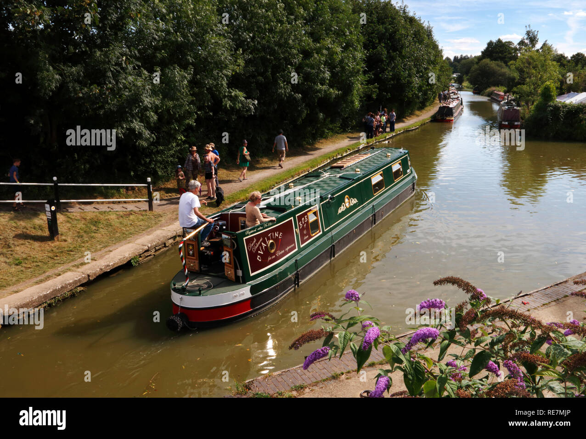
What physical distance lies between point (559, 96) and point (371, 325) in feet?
135

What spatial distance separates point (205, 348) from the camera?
7178 millimetres

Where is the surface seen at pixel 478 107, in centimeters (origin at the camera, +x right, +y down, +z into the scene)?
(2205, -1333, 5329)

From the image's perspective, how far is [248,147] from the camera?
20.1 meters

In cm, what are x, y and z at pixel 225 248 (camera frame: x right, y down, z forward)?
(-119, 51, 792)

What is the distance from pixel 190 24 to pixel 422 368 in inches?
592

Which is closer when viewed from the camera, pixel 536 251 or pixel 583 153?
pixel 536 251

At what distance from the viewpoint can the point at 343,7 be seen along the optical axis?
25505mm

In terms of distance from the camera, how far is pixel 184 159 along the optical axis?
17017 millimetres

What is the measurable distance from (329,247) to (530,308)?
4352 millimetres

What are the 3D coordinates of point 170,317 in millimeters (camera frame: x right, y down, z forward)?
(-2013, 1610, 7387)

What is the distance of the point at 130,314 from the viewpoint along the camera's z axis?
8.18 meters

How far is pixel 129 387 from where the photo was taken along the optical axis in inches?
245

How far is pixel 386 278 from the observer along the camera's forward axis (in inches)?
378

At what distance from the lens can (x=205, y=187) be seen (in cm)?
1570

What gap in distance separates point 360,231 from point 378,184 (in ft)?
6.73

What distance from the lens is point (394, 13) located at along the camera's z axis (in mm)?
34063

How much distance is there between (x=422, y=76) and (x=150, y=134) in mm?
30876

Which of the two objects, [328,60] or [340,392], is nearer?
[340,392]

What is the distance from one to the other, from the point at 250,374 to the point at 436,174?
588 inches
